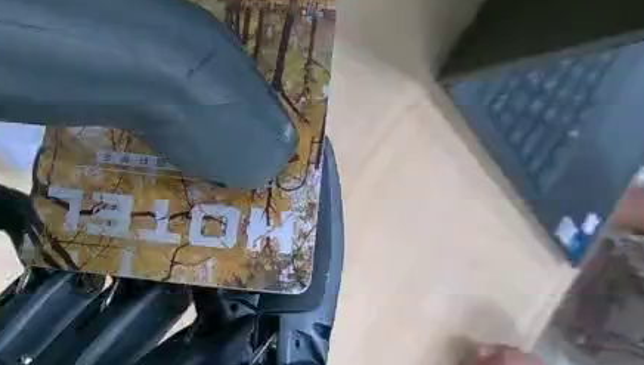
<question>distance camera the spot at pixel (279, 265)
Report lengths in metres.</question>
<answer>Approximately 0.119 m</answer>
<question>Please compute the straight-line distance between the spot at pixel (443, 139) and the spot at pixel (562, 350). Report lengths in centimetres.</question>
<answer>Approximately 55.2 cm</answer>
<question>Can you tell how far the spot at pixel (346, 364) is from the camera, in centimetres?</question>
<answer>Approximately 43.8 cm</answer>
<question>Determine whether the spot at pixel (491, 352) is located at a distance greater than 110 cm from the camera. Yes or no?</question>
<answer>No</answer>
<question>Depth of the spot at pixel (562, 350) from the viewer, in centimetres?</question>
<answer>Approximately 87.2 cm</answer>
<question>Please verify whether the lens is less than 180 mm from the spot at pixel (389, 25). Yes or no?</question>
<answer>No</answer>
